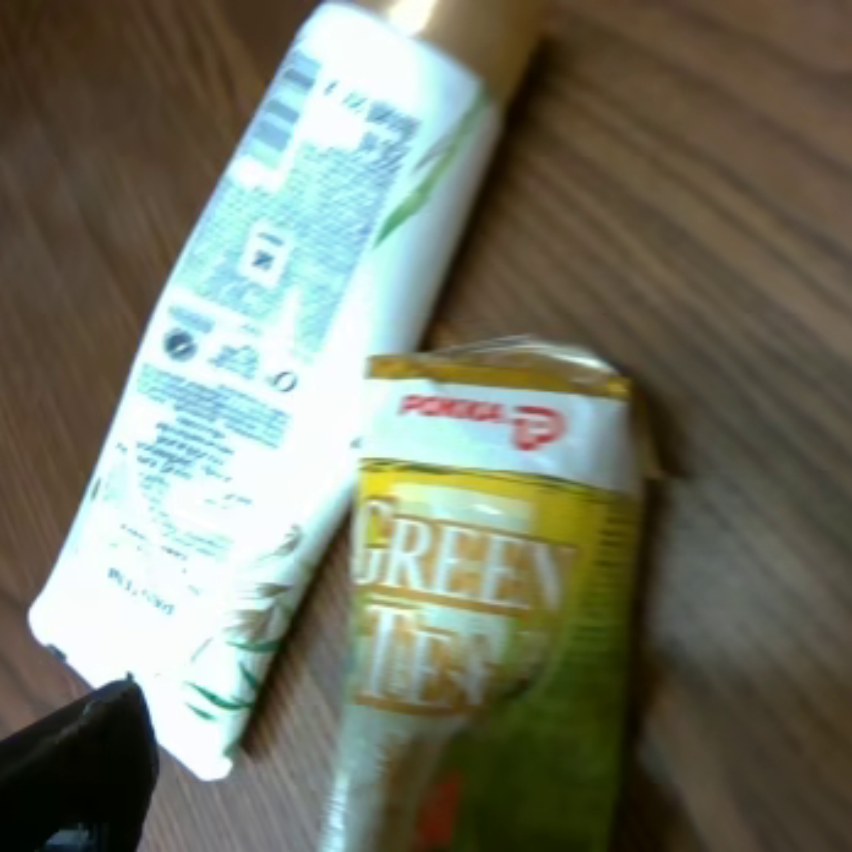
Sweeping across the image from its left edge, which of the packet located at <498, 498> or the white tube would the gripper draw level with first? the white tube
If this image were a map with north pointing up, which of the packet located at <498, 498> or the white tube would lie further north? the white tube
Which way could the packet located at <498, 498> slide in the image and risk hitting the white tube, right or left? left
